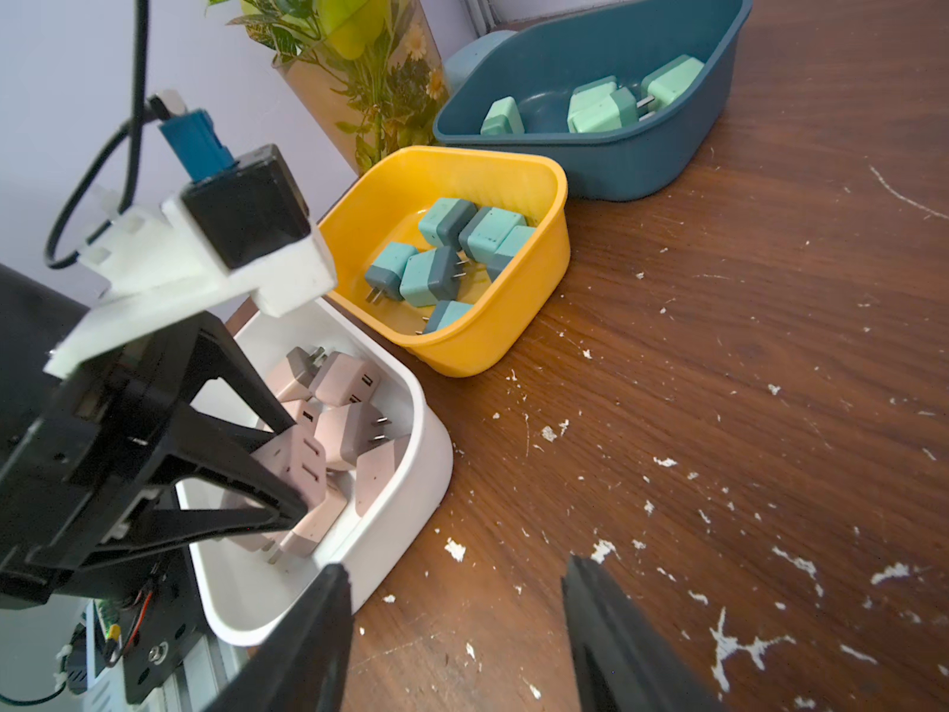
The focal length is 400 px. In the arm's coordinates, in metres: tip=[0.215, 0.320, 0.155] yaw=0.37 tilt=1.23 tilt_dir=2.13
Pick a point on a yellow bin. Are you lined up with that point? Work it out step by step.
Yellow bin: pixel (511, 181)
Going straight down, the gripper lands at: (579, 660)
Offset right in the picture ≈ 0.023 m (measured in the arm's xy plane; from this camera angle, the point appears left of the landing spot)
Offset up in the picture ≈ 0.284 m
Picture right, in the arm's axes = (cos(yaw), sin(yaw)) = (cos(0.37), sin(0.37)) = (0.932, 0.362)
Picture up, in the arm's axes = (-sin(yaw), cos(yaw)) = (-0.362, 0.932)
Move = offset right · picture right + offset up · picture up = 0.023 · (0.932, 0.362) + 0.284 · (-0.362, 0.932) = (-0.081, 0.273) m
New position = tip + move = (0.215, 0.320) + (-0.081, 0.273) = (0.134, 0.593) m
Length of the move = √((-0.081)² + 0.273²) = 0.285 m
Lined up (within 0.02 m)? 0.285 ≥ 0.02, so no
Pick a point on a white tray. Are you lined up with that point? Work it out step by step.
White tray: pixel (250, 589)
Going straight down, the gripper lands at: (579, 660)
Offset right in the picture ≈ -0.183 m
Offset up in the picture ≈ 0.037 m
Picture right, in the arm's axes = (cos(yaw), sin(yaw)) = (cos(0.37), sin(0.37)) = (0.932, 0.362)
Picture up, in the arm's axes = (-sin(yaw), cos(yaw)) = (-0.362, 0.932)
Move = offset right · picture right + offset up · picture up = -0.183 · (0.932, 0.362) + 0.037 · (-0.362, 0.932) = (-0.184, -0.032) m
New position = tip + move = (0.215, 0.320) + (-0.184, -0.032) = (0.031, 0.288) m
Length of the move = √((-0.184)² + (-0.032)²) = 0.187 m
Lined up (within 0.02 m)? 0.187 ≥ 0.02, so no
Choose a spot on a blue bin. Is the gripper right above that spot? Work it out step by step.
Blue bin: pixel (622, 40)
Going straight down, the gripper lands at: (579, 660)
Offset right in the picture ≈ 0.143 m
Offset up in the picture ≈ 0.412 m
Picture right, in the arm's axes = (cos(yaw), sin(yaw)) = (cos(0.37), sin(0.37)) = (0.932, 0.362)
Picture up, in the arm's axes = (-sin(yaw), cos(yaw)) = (-0.362, 0.932)
Move = offset right · picture right + offset up · picture up = 0.143 · (0.932, 0.362) + 0.412 · (-0.362, 0.932) = (-0.016, 0.436) m
New position = tip + move = (0.215, 0.320) + (-0.016, 0.436) = (0.199, 0.756) m
Length of the move = √((-0.016)² + 0.436²) = 0.436 m
Lined up (within 0.02 m)? 0.436 ≥ 0.02, so no
